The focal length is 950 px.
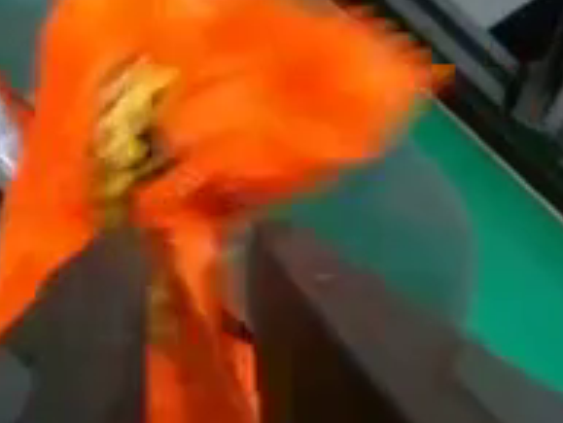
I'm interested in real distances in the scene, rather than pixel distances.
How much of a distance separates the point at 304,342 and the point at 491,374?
0.02 meters

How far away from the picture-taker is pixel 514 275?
0.33 meters

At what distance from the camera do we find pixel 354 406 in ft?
0.26

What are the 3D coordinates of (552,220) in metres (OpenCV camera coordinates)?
(0.089, 0.002, 0.346)

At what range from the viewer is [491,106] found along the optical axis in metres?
0.33

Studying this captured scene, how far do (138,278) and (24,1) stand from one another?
0.474ft

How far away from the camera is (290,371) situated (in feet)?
0.30

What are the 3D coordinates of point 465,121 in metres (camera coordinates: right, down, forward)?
(0.060, -0.031, 0.339)

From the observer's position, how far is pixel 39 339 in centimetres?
7.6

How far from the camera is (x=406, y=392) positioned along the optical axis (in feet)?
0.24

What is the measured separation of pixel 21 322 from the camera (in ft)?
0.26

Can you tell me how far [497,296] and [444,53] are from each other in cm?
8.0

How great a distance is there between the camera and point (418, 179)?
229 millimetres
